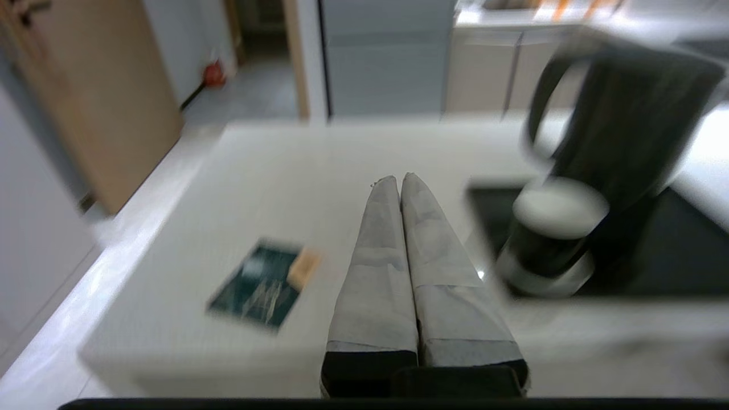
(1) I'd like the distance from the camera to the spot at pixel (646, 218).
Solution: 0.48 m.
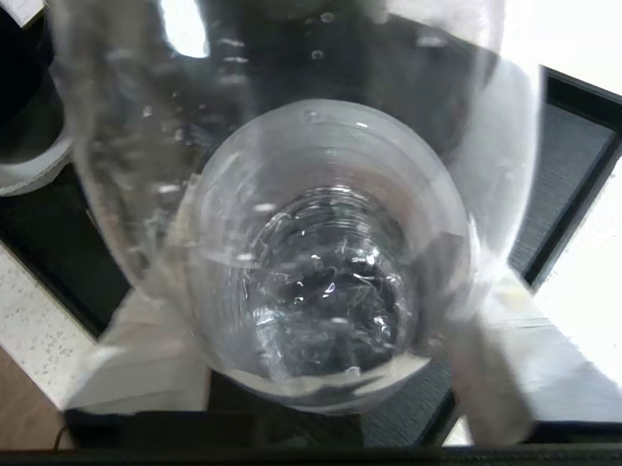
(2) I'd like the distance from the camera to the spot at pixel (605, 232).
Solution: 0.19 m.
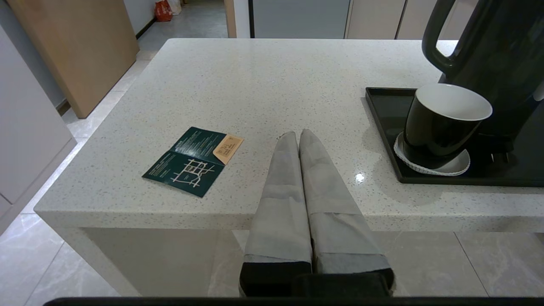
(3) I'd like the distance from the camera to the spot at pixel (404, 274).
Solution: 1.10 m.
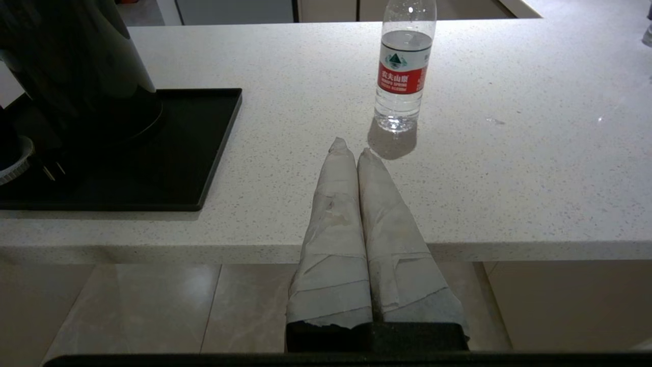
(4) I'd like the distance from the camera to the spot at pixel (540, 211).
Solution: 0.36 m.
